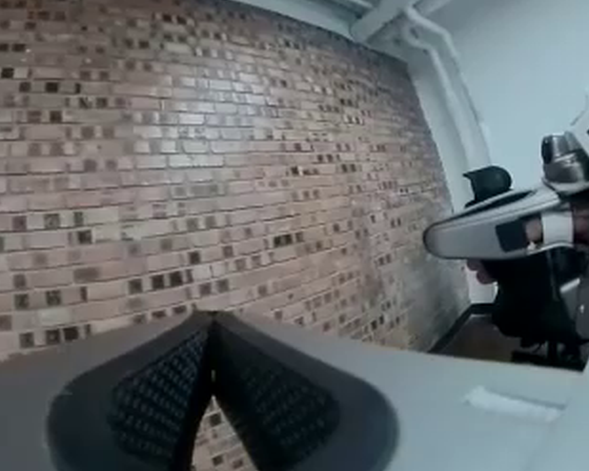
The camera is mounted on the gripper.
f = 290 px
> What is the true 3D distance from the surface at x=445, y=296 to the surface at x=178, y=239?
7 feet
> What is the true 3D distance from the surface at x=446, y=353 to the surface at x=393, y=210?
4 feet
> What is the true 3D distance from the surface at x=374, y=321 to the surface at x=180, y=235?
4 feet
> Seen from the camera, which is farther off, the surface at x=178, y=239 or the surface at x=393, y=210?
the surface at x=393, y=210
